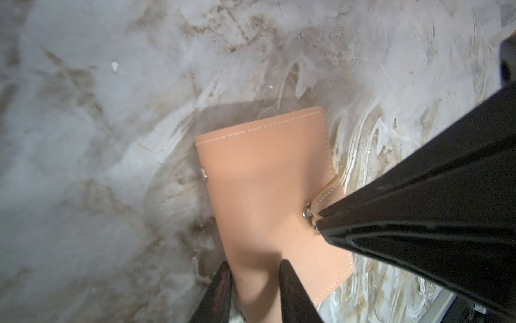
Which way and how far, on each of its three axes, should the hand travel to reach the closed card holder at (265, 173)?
right 0.5 centimetres, up 4.9 centimetres, forward 0.9 centimetres
